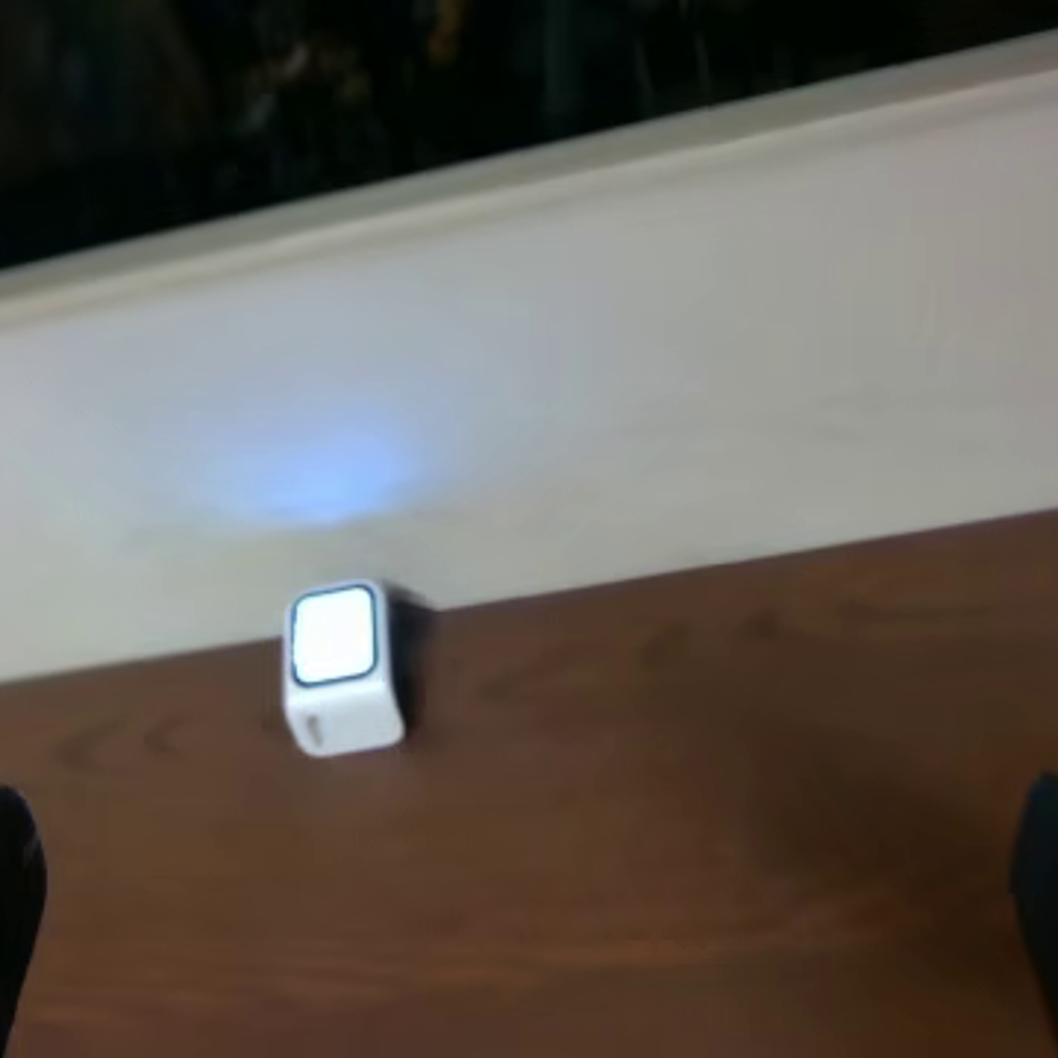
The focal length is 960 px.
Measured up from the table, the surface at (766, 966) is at 0.0 centimeters.
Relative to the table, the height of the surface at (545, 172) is 37.1 centimeters.
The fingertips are 52.4 centimeters off the table.
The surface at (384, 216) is 36.9 centimeters above the table.
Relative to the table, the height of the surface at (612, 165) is 36.9 centimeters.
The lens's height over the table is 61.0 centimeters.
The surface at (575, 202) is 35.3 centimeters above the table.
